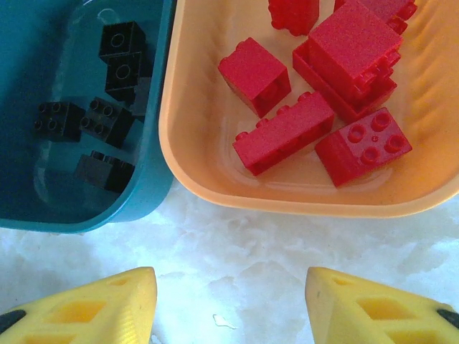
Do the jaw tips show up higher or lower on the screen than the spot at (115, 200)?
lower

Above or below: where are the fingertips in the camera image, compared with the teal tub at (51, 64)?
below

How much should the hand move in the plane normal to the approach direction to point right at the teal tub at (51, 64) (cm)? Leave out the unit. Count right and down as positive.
[-17.2, -5.2]

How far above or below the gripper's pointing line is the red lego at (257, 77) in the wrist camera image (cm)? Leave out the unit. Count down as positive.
-5.0

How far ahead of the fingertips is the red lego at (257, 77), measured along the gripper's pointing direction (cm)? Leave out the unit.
12.8

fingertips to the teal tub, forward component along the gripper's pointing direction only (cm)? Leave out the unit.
22.2

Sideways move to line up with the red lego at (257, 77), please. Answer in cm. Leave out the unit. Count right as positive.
+1.8

